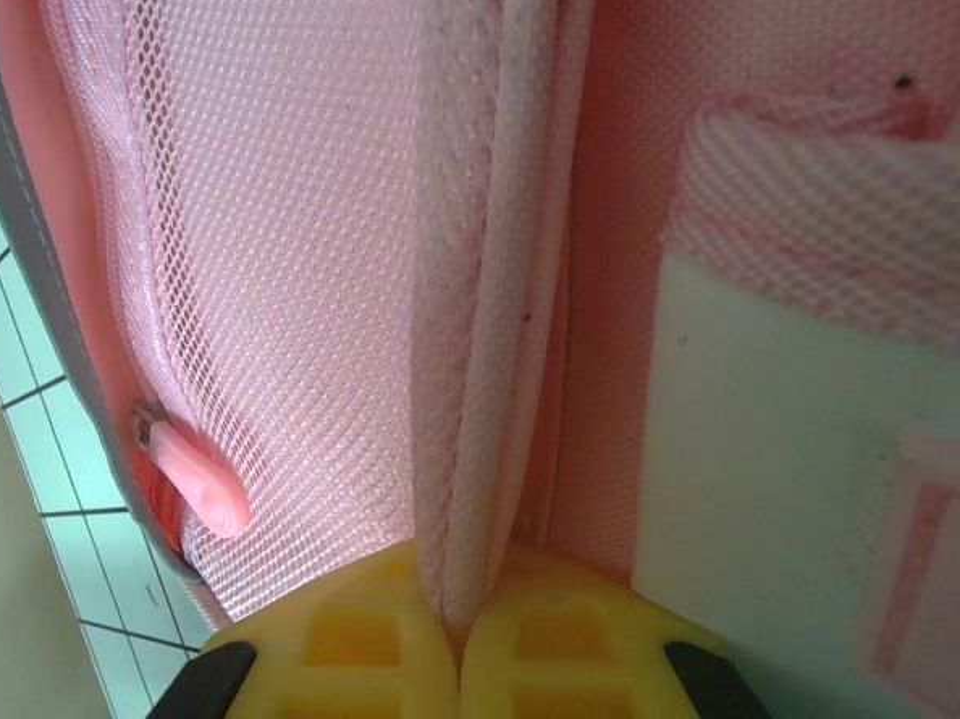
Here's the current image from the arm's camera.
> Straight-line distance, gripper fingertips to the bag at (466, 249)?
52 millimeters.
